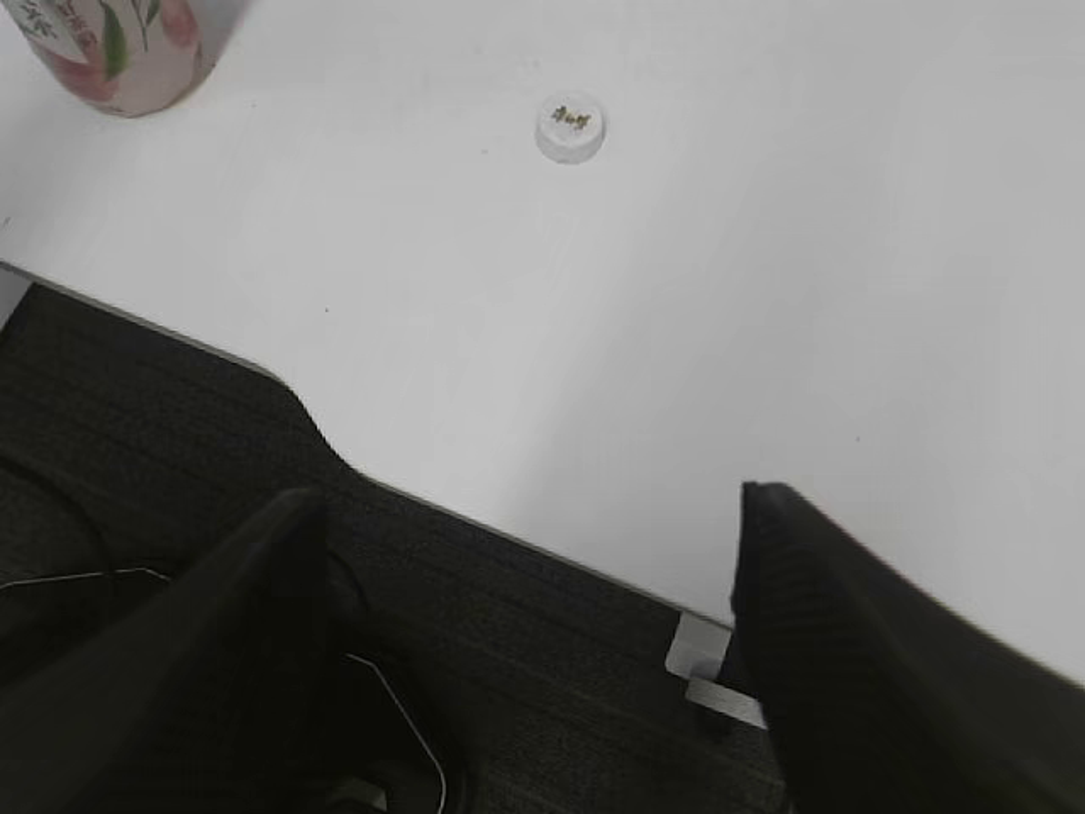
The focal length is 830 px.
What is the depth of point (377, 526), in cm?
98.7
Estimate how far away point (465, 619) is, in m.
0.956
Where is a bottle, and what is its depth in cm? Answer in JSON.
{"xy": [126, 55], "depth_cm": 32.9}
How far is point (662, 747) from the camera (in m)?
0.921
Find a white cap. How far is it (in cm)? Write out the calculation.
Pixel: (570, 131)
Edge pixels: (570, 94), (570, 163)
Size in the image = 163 − 94 = 69 px
Physical size ≈ 3.1 cm
Distance from the camera = focal length × physical size / size in the image = 830 × 3.1 / 69 = 37.3 cm
